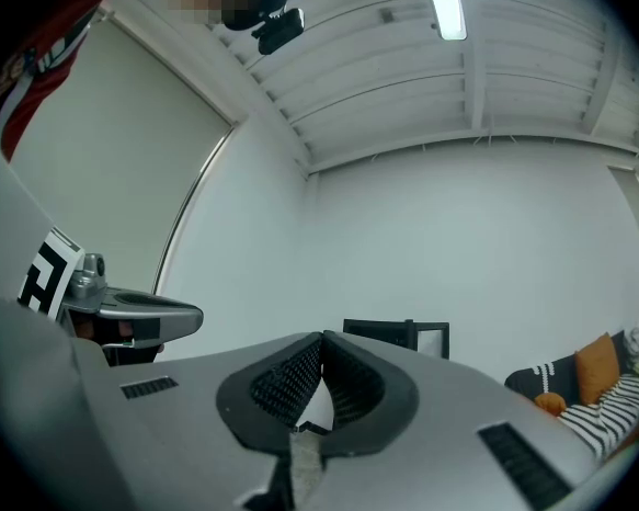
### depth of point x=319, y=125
69.8 inches.

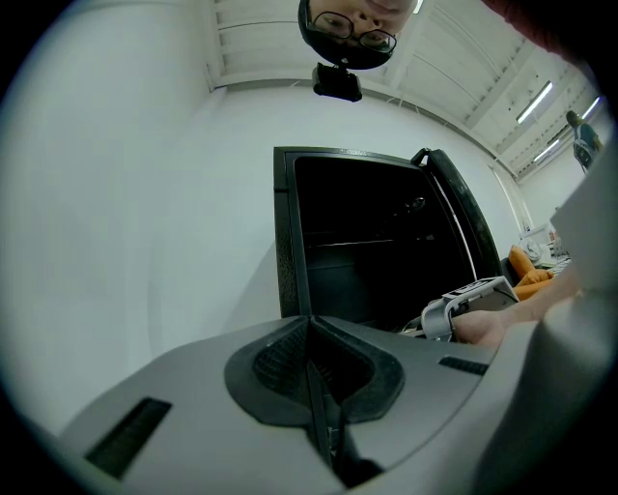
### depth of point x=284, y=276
6.4 inches.

